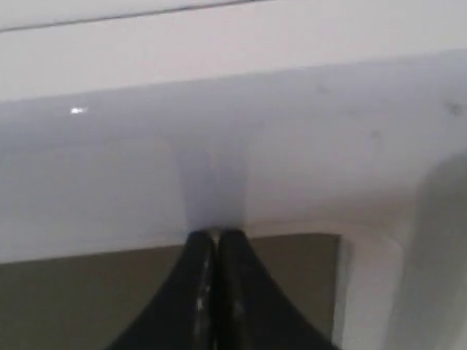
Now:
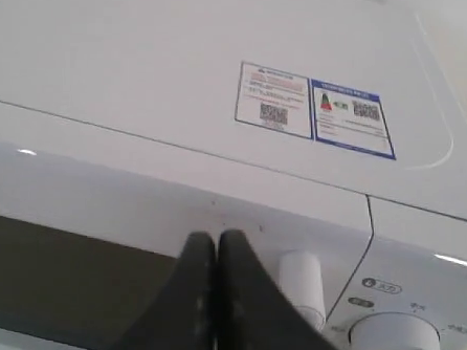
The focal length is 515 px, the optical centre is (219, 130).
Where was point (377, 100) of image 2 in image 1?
out of view
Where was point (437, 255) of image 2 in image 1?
out of view
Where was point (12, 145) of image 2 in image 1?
out of view
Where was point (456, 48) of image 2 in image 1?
out of view
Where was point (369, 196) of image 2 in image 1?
out of view
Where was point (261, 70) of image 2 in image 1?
out of view
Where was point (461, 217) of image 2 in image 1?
out of view
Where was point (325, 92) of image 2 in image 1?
out of view
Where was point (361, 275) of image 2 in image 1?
out of view
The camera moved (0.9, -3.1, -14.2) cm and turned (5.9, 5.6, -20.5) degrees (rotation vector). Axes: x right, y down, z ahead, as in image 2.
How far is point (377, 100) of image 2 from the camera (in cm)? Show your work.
Match in image 1: out of view, so can't triangulate
Estimated depth: about 33.5 cm
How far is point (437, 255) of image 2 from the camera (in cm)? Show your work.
Match in image 1: out of view, so can't triangulate
Estimated depth: about 24.3 cm
